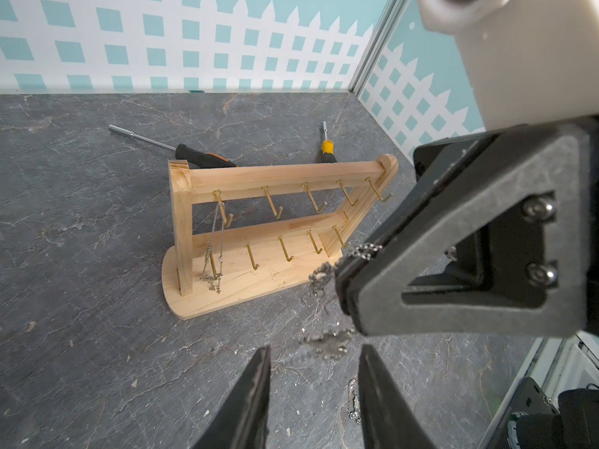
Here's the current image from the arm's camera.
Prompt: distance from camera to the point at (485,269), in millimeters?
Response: 97mm

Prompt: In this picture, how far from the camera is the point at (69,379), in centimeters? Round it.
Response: 26cm

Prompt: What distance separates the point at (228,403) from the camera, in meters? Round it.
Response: 0.07m

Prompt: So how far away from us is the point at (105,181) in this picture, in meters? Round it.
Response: 0.37m

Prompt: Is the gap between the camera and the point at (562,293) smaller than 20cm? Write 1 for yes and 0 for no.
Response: 1

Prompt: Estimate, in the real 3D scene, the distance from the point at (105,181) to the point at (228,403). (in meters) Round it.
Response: 0.40m

